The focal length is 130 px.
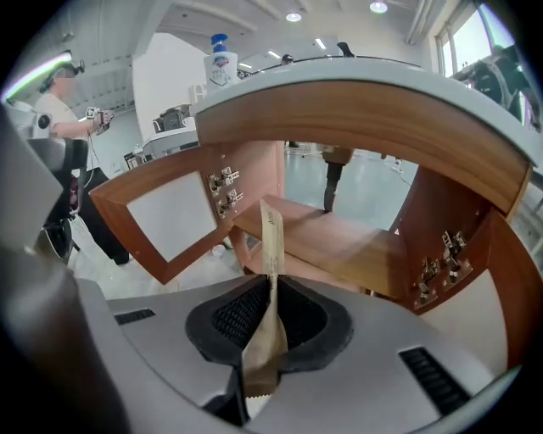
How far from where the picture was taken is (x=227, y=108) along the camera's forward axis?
173 millimetres

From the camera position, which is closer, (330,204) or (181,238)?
(181,238)

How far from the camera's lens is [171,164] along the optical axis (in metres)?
0.21

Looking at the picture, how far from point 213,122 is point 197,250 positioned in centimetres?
31.9

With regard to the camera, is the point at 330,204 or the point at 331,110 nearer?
the point at 331,110

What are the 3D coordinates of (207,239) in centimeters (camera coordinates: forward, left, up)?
(34.3, 18.9, -7.5)

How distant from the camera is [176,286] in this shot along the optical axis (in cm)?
61.0

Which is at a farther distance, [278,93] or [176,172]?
[176,172]

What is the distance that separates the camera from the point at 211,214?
33.3 cm

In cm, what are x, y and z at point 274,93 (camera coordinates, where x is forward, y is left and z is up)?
(12.5, -0.2, 14.9)

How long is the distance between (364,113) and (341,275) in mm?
298

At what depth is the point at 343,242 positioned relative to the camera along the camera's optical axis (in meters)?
0.33

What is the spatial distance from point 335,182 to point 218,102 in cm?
31.8

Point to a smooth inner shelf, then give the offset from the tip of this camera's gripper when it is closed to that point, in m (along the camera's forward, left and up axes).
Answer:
(339,241), offset (0.225, -0.193, -0.025)

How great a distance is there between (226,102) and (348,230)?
0.43 m

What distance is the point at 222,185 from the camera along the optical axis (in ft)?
1.09

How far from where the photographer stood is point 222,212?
359 mm

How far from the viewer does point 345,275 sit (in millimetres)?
253
